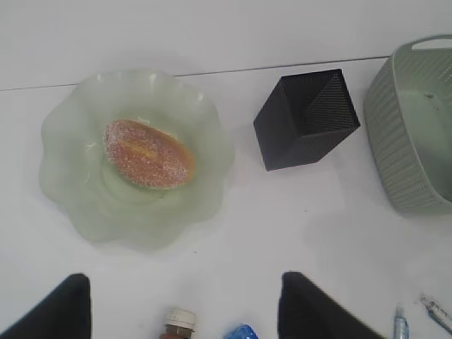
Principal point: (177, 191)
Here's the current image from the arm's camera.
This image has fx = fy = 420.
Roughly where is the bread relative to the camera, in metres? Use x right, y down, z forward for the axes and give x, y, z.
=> (-0.032, -0.042, 0.465)
